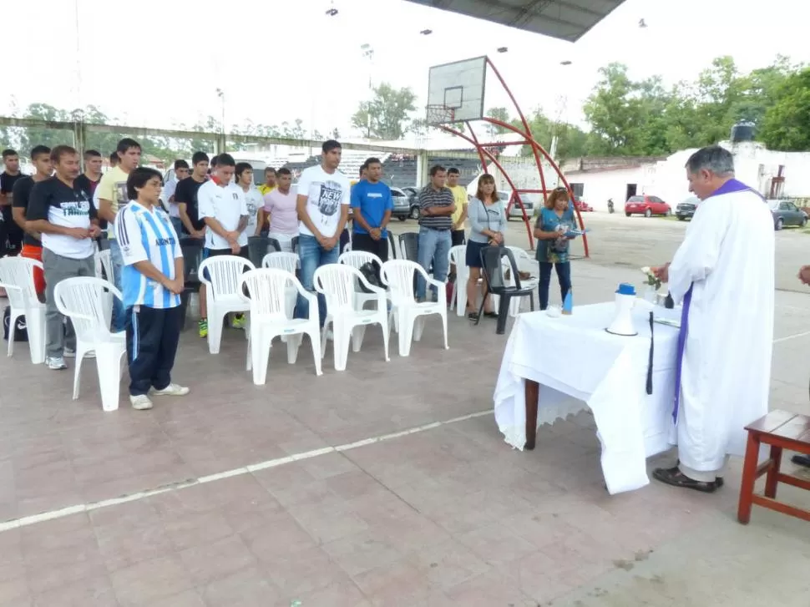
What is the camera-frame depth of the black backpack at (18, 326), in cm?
521.5
